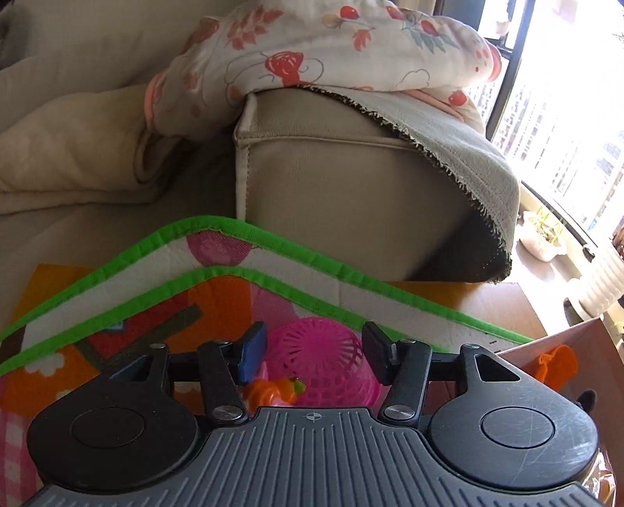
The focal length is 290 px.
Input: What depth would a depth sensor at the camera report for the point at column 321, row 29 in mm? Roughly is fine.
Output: 193
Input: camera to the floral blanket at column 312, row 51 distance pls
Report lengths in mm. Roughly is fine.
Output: 193
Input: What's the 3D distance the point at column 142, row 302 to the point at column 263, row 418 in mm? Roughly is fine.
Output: 157
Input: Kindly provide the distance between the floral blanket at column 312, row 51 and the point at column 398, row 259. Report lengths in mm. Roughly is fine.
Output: 190
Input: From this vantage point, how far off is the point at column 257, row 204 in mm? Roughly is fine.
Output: 188
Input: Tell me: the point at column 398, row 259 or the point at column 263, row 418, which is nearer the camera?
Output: point at column 263, row 418
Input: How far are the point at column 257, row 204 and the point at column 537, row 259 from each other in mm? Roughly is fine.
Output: 1789
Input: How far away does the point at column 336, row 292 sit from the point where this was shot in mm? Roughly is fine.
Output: 220
